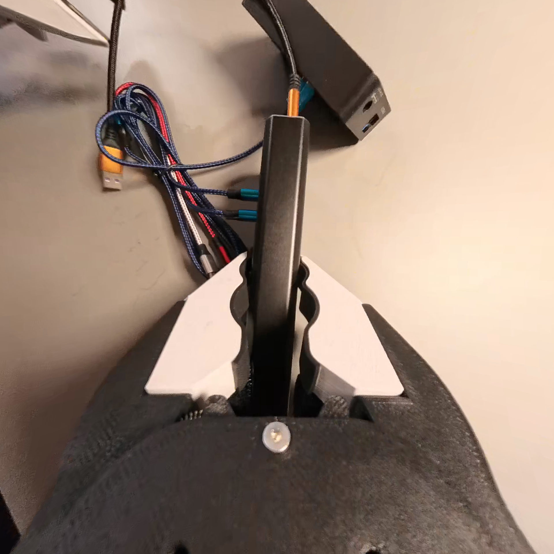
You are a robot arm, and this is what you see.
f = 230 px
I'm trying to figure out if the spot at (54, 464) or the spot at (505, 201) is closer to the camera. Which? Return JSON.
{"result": "spot at (505, 201)"}
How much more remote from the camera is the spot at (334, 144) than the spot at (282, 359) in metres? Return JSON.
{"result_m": 0.057}
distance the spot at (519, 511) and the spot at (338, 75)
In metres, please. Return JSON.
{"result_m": 0.264}
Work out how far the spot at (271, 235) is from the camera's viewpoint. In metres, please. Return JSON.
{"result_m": 0.115}
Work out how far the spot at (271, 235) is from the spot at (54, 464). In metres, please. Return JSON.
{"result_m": 0.238}
